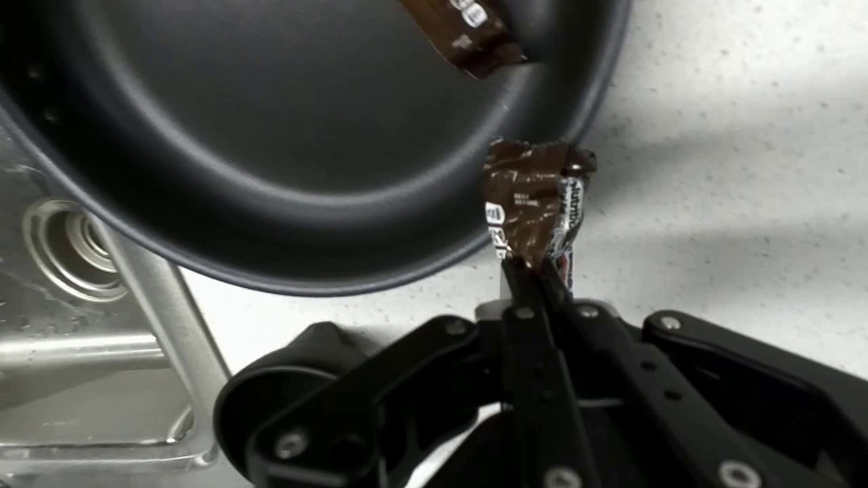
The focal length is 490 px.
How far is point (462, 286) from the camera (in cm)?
29.9
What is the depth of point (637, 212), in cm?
26.2
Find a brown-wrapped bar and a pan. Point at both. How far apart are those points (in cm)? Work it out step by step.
Brown-wrapped bar: pixel (529, 190), depth ≈ 15.2 cm
Pan: pixel (291, 123), depth ≈ 26.0 cm
Difference in the image plane ≈ 11.5 cm
Depth difference = 26.0 - 15.2 = 10.8 cm
Distance = √(difference in the image plane² + depth difference²) = √(11.5² + 10.8²) = 15.8 cm
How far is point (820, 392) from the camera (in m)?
0.10
